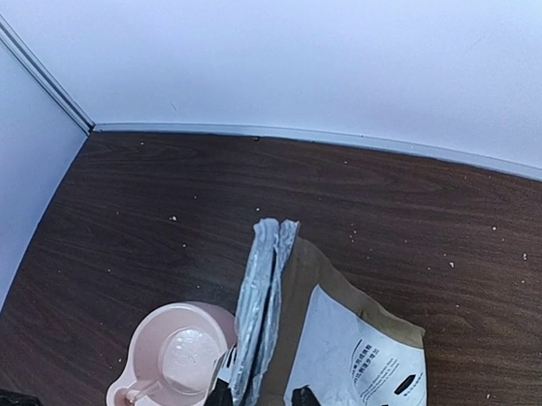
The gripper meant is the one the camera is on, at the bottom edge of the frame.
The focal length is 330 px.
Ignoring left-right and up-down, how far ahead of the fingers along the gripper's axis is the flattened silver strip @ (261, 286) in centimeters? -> About 3.3 cm
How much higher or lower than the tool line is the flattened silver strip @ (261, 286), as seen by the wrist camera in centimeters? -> Up: 2.2 cm
